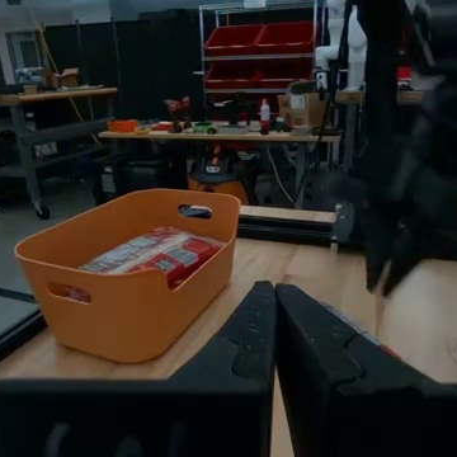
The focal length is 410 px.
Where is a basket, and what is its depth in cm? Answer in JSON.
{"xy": [125, 328], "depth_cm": 42.7}
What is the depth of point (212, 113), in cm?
362.6
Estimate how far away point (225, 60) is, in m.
4.744
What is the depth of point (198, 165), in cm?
348.1
